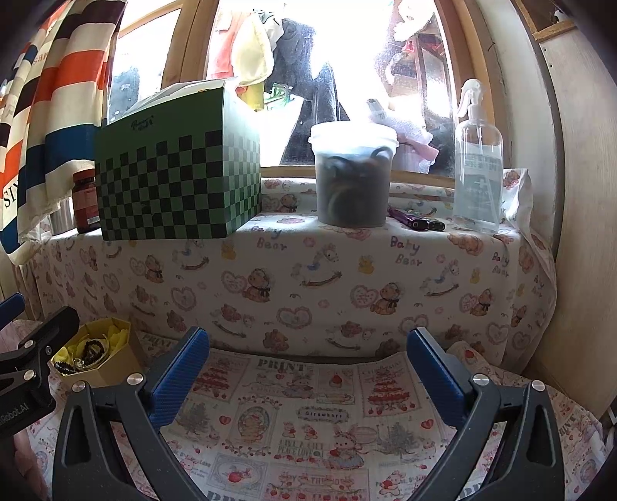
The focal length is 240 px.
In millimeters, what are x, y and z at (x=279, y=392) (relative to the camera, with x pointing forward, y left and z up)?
(203, 28, -128)

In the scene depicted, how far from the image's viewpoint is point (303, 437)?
0.505 feet

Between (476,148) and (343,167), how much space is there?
195 millimetres

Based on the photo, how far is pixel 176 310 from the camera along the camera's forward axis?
0.26m

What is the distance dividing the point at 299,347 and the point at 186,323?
14.5 cm

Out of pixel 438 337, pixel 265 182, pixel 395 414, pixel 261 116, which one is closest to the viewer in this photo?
pixel 395 414

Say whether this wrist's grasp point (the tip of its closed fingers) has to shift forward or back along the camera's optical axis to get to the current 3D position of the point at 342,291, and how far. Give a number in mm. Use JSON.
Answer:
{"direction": "forward", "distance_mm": 104}

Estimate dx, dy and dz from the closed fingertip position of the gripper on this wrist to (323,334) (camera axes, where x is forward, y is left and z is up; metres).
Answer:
(0.123, -0.016, -0.045)

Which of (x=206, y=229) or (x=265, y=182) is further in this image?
(x=265, y=182)

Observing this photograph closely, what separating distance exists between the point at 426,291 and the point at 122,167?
0.34 meters

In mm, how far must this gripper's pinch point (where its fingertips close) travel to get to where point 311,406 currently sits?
112

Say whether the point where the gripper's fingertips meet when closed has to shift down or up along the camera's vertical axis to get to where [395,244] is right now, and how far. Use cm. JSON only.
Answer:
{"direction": "up", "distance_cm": 5.2}

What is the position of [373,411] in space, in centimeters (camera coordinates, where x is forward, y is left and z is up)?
(17.8, -5.9, -13.7)

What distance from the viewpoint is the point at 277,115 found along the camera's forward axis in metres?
0.62

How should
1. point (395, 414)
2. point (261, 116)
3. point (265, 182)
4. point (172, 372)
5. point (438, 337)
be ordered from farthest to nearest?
1. point (261, 116)
2. point (265, 182)
3. point (438, 337)
4. point (395, 414)
5. point (172, 372)

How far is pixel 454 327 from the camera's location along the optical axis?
0.793 ft

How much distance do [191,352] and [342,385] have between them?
17.4 centimetres

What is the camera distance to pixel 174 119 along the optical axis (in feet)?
0.51

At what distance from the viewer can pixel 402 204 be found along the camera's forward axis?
308 millimetres

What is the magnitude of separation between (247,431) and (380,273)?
19.2 centimetres

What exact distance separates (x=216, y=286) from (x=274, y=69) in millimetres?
731

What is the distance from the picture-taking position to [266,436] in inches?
6.00

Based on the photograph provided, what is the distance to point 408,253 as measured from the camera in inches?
8.50

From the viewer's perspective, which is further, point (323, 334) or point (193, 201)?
point (323, 334)

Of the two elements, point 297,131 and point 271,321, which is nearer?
point 271,321

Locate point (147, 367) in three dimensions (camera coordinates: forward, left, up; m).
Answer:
(0.211, 0.189, -0.126)

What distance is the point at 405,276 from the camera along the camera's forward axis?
0.22 metres
